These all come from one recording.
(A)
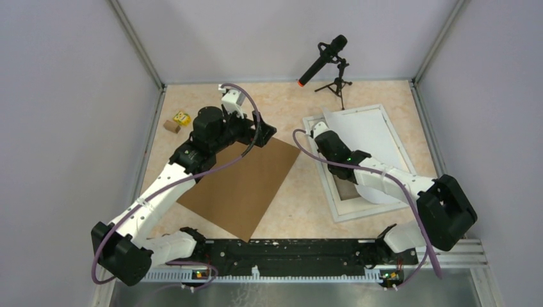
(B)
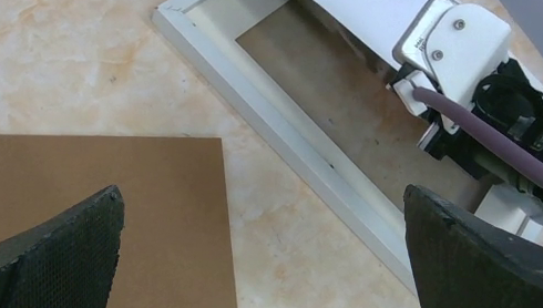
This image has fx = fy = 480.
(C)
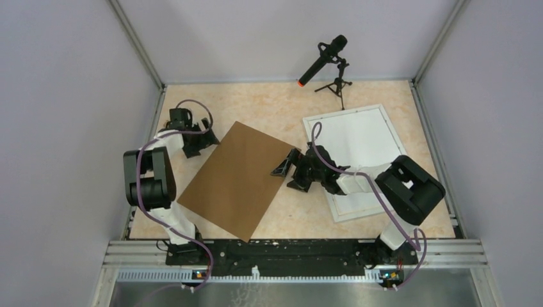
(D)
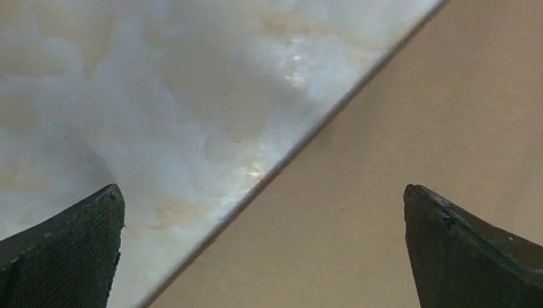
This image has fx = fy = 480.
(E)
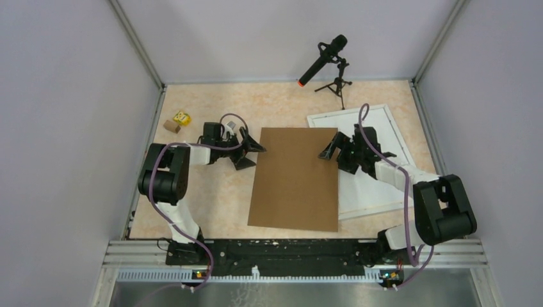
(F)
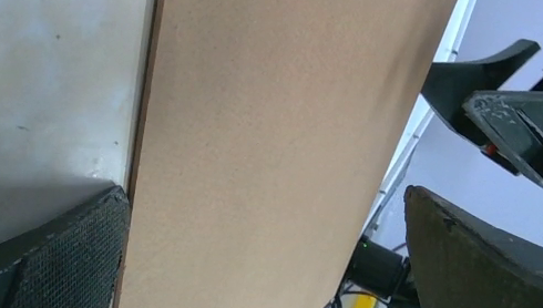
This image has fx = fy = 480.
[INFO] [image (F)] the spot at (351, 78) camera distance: 10.9 in
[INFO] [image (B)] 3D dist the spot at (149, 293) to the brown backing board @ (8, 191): 5.4 in
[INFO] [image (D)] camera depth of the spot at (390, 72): 6.7 in
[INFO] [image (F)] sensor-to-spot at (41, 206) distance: 4.9 in
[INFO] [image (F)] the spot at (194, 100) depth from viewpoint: 6.2 in
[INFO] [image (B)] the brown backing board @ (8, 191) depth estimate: 14.6 in
